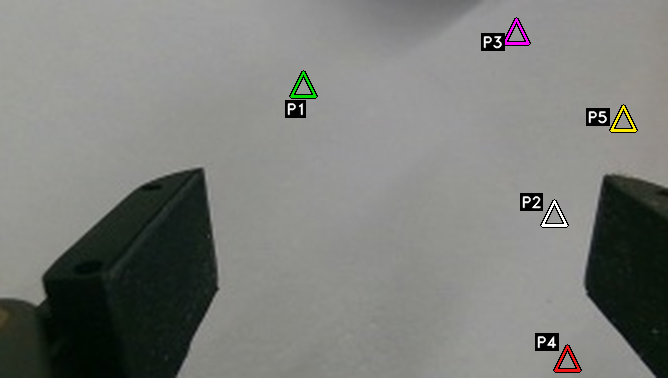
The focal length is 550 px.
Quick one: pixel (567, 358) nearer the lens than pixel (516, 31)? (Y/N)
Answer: Y
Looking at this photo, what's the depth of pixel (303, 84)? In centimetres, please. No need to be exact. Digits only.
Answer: 21
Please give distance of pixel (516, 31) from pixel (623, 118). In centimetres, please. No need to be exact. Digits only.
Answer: 5
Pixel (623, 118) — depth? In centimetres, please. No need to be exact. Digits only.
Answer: 20
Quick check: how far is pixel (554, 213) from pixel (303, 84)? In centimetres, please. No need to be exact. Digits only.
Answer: 10
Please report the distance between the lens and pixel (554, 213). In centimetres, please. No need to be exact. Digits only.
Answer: 18
